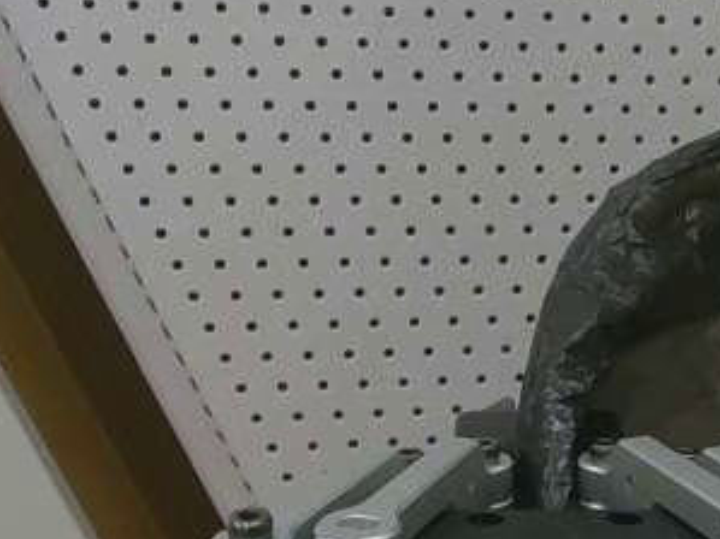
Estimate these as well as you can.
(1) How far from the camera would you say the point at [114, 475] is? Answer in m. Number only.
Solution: 0.513
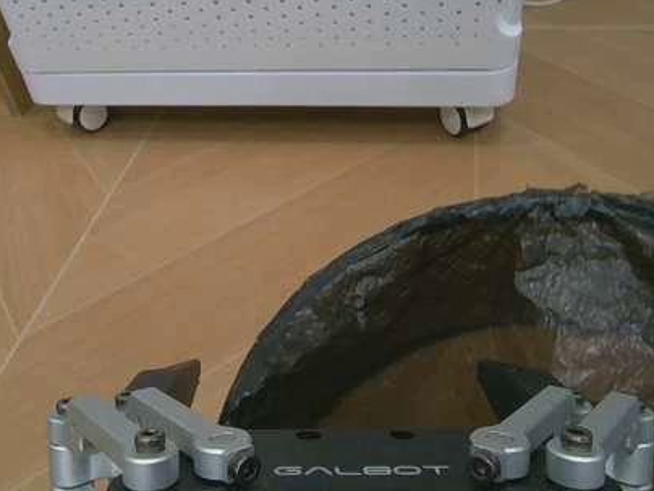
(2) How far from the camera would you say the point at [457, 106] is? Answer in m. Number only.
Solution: 0.676
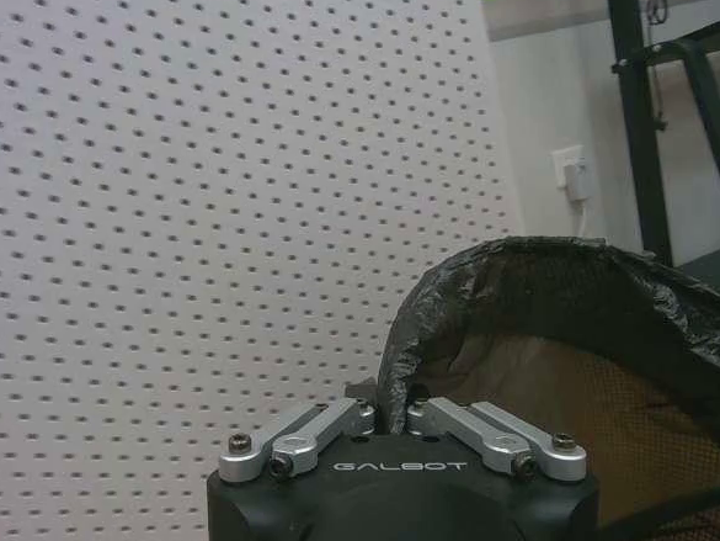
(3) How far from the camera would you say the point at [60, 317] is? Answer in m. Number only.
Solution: 0.336
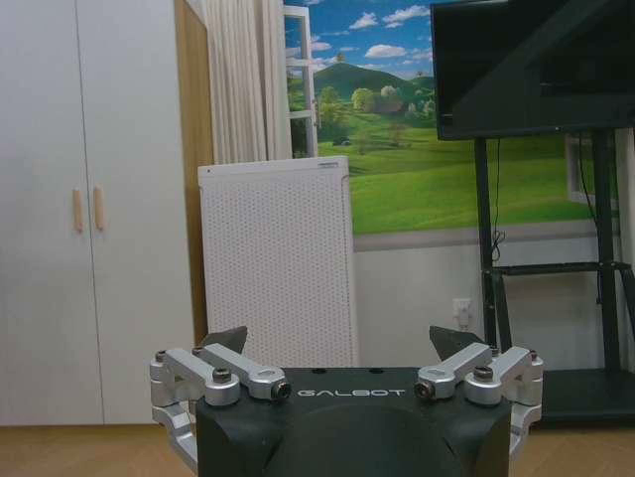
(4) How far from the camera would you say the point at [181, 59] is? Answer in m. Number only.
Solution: 1.490
